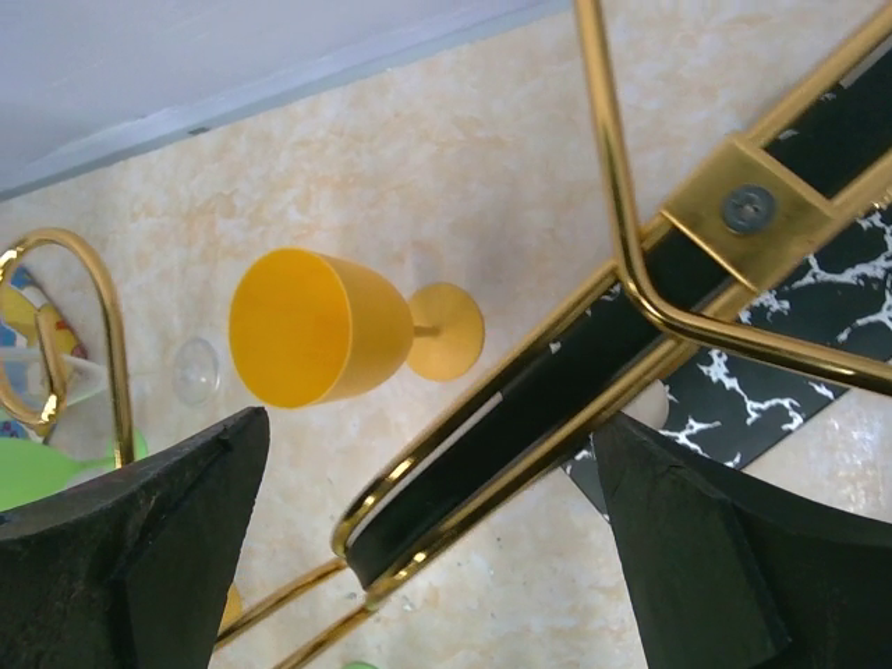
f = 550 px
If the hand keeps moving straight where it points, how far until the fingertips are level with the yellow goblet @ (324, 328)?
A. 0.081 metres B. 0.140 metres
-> B
